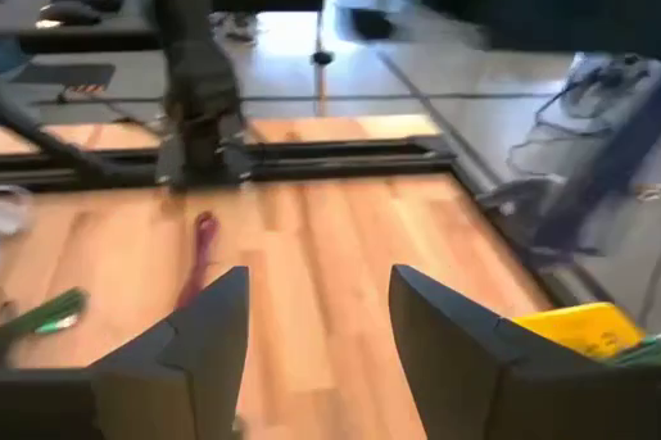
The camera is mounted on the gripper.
Q1. Is the yellow basket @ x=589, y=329 within a radius of 100 cm around the gripper fingertips? Reply YES or NO.
A1. YES

